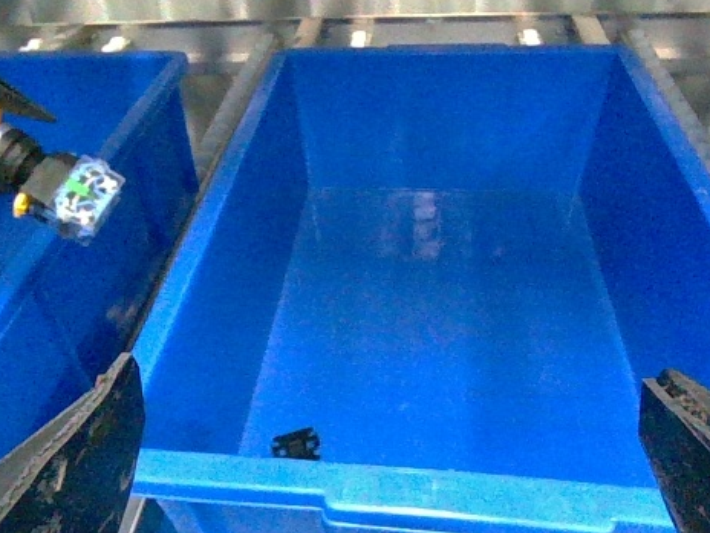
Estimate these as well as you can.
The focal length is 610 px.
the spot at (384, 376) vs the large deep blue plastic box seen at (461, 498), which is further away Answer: The spot at (384, 376)
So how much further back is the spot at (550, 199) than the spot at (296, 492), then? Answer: 46.1 cm
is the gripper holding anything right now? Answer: No, there's nothing between the two dark fingers at the bottom corners.
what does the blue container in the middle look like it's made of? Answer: It looks like plastic.
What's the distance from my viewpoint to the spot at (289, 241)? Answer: 65.6 cm
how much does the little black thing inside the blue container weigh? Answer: Can't tell its weight from a photo.
